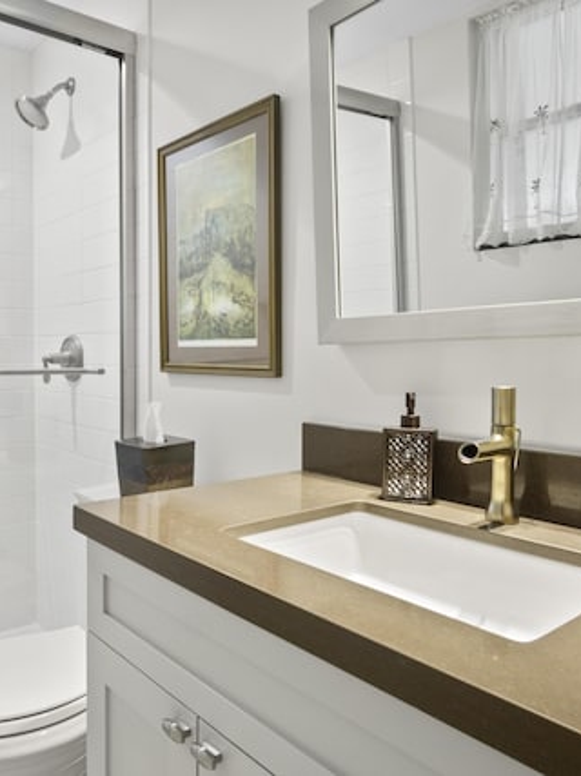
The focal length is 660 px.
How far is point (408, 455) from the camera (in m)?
1.100
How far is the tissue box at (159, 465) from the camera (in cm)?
158.7
